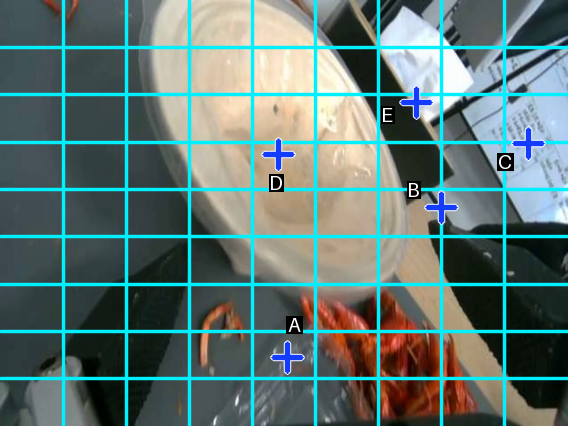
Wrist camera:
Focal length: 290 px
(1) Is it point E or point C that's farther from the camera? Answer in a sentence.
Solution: Point C is the farther one.
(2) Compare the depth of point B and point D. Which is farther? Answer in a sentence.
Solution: I think point B.
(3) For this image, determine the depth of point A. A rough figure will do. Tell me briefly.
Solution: Roughly 164 mm.
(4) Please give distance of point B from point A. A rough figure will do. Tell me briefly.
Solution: About 2896 mm.
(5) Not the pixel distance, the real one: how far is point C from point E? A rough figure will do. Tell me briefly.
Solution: About 2322 mm apart.
